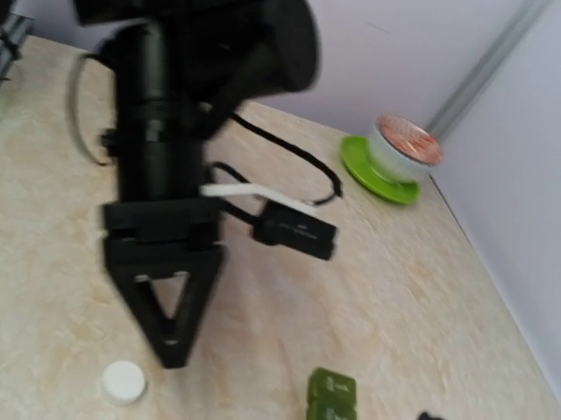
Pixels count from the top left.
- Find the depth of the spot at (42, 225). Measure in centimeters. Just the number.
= 35.0
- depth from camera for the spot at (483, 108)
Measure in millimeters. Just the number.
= 773
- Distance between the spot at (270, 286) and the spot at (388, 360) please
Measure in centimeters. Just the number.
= 14.3
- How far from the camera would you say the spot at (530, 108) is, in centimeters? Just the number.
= 68.0
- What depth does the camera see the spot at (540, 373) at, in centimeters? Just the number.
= 54.0
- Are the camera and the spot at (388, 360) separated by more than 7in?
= Yes.
